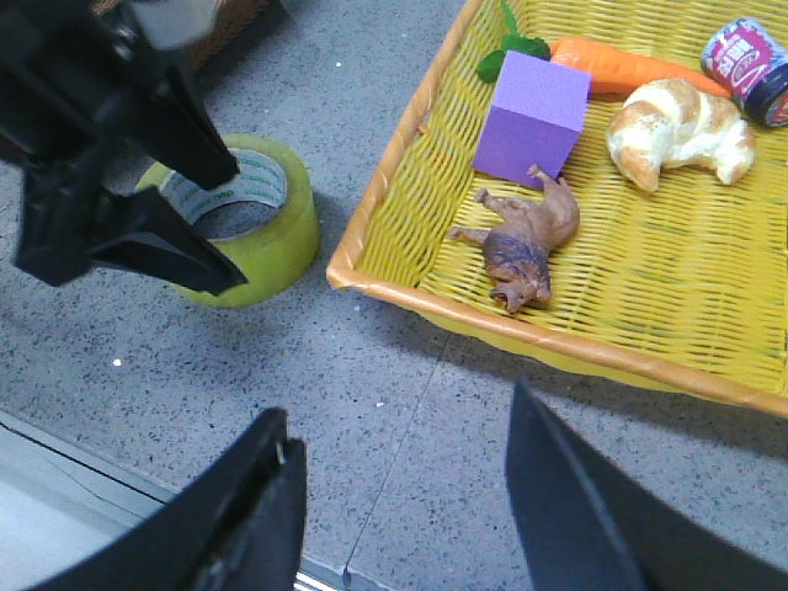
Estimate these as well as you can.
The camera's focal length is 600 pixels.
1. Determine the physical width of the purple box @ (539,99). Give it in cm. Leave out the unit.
5.9
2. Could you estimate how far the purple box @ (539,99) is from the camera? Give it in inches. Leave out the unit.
15.6
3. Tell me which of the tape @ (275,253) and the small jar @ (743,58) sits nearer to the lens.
tape
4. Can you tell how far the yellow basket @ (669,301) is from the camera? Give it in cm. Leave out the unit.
37.5
